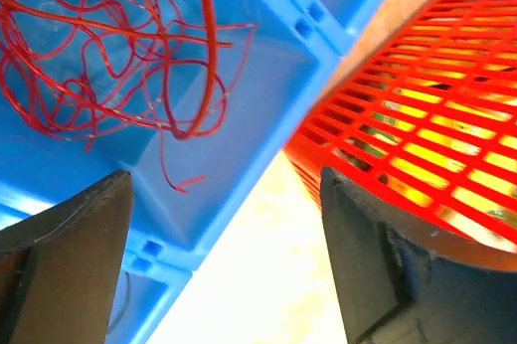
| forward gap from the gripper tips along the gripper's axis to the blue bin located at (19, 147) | 4 cm |
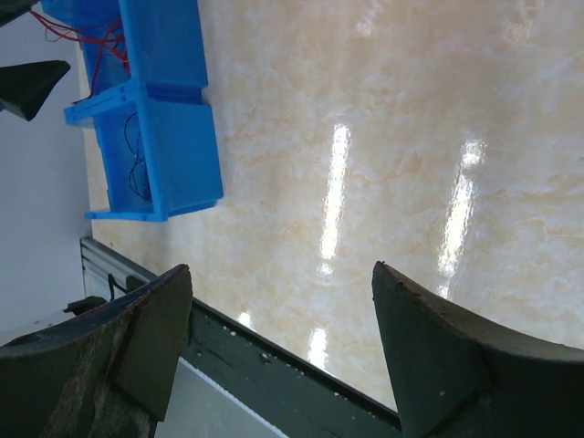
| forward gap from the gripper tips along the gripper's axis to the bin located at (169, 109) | 30 cm |
